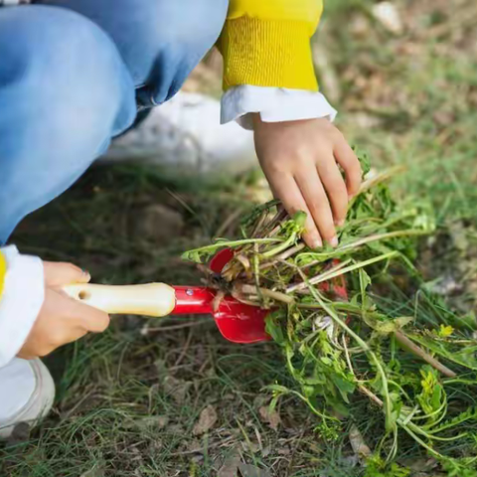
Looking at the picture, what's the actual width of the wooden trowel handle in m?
approx. 0.026 meters
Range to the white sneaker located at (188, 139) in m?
approx. 1.269 meters
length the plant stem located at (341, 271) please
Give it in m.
approx. 0.112 meters
